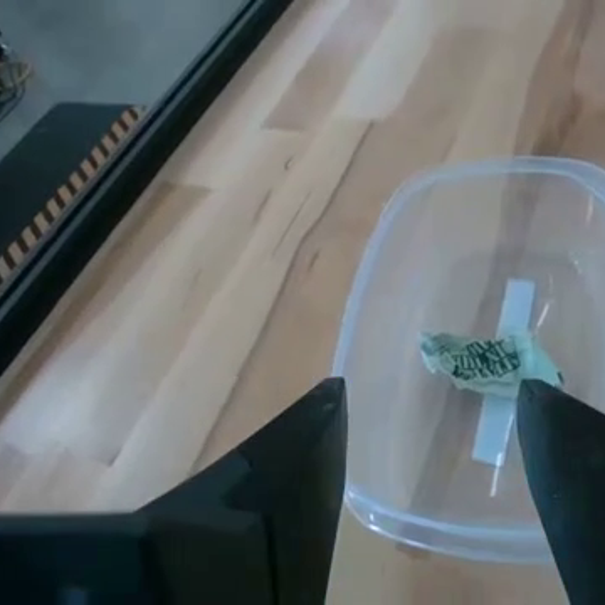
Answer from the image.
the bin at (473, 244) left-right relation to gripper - right
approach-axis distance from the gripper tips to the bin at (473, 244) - 6.1 in
